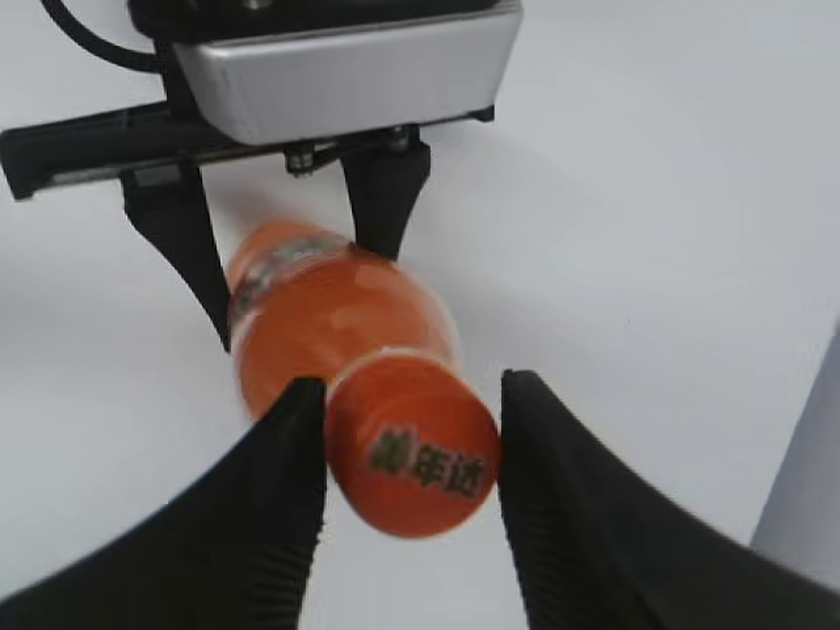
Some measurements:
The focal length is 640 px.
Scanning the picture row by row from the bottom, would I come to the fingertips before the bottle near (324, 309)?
Yep.

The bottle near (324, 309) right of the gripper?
nope

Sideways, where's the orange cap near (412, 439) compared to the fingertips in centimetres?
Should be 0.1 cm left.

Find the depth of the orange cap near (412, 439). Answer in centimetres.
I'd say 11.2 cm.

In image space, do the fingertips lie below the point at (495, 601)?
Nope.

